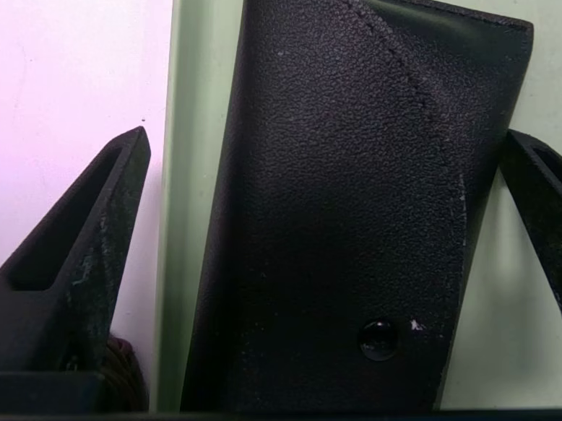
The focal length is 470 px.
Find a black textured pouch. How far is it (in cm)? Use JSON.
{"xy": [381, 73], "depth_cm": 10.2}
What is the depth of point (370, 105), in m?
0.10
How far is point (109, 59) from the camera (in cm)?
17.1
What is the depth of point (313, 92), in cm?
10.4
